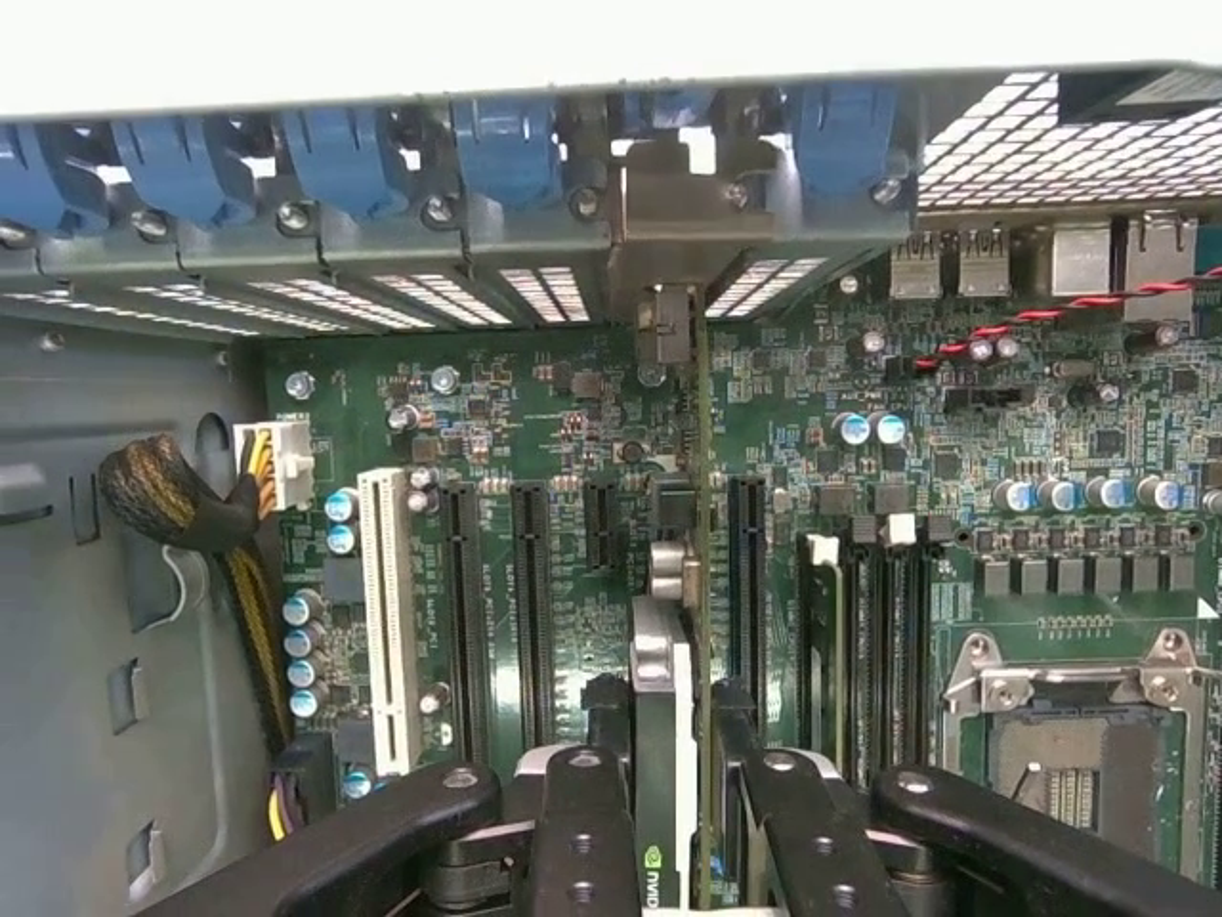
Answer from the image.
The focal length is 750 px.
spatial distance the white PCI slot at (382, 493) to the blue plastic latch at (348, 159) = 126 mm.
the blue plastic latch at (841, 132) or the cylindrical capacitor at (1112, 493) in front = The blue plastic latch.
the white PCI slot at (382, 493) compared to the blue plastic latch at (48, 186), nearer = The blue plastic latch.
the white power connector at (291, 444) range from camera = 201 mm.
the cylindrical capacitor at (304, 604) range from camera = 214 mm.
